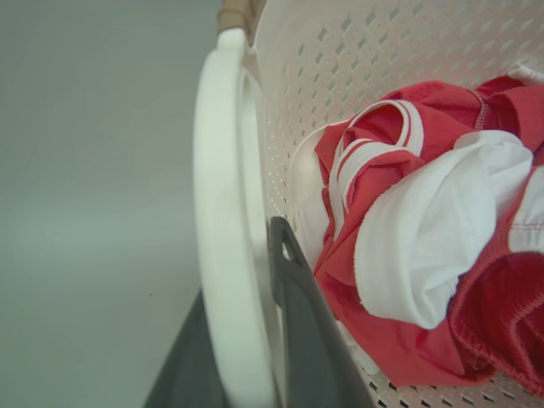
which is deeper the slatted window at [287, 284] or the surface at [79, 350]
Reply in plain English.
No slatted window in view, so I can't say.
